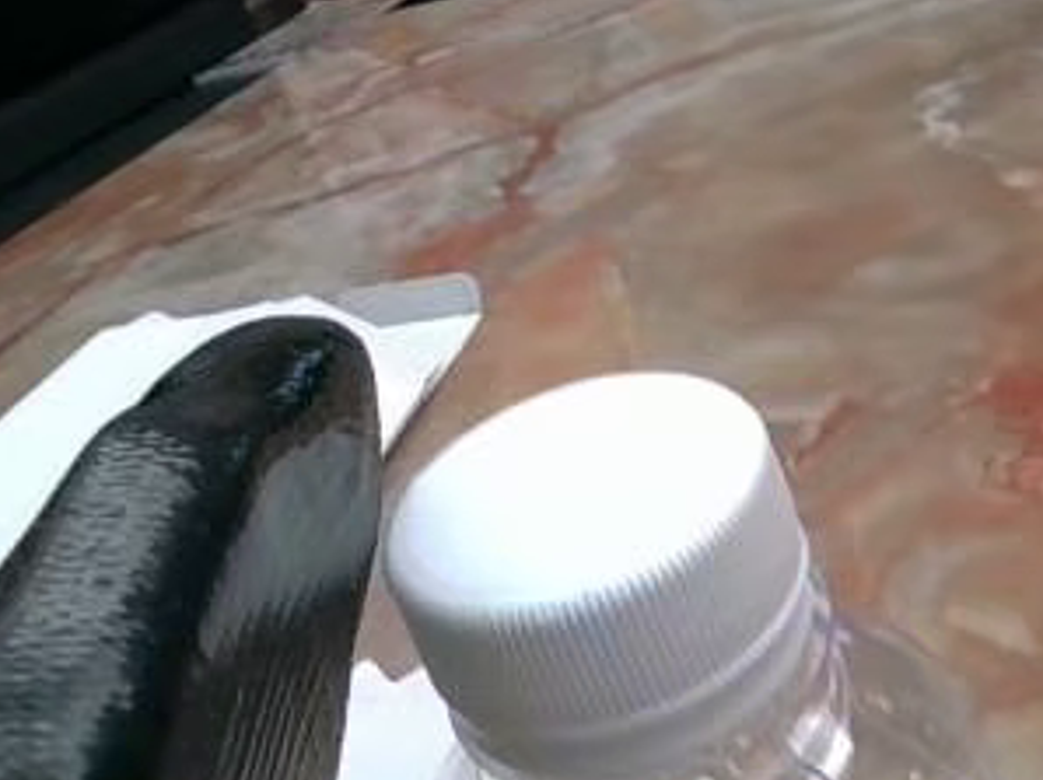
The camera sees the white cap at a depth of 3 inches.
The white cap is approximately 1 inch in width.
